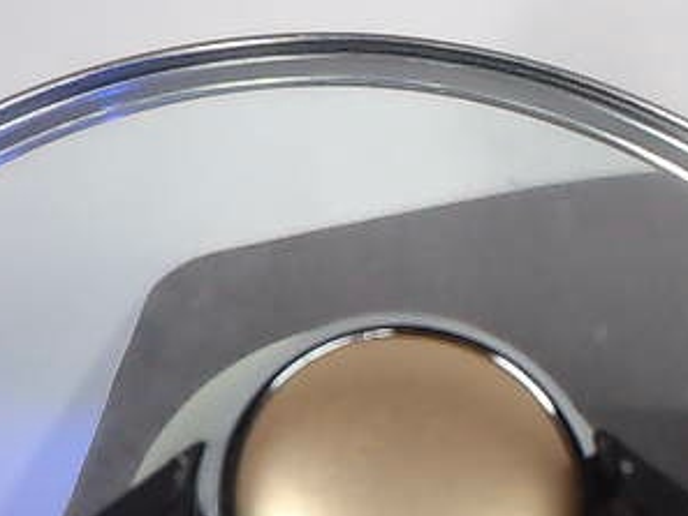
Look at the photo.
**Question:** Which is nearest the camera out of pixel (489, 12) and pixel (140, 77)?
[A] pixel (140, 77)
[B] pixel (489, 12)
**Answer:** A

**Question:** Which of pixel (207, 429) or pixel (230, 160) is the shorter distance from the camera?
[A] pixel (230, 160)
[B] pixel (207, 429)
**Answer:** B

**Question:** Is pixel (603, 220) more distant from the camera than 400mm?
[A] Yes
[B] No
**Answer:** A

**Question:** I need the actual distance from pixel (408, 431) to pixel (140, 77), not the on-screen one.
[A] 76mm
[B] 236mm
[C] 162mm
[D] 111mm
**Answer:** D

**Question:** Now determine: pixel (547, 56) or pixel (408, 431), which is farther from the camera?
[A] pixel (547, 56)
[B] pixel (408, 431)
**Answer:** A

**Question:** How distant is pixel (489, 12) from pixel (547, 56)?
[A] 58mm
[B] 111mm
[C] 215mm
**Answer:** A

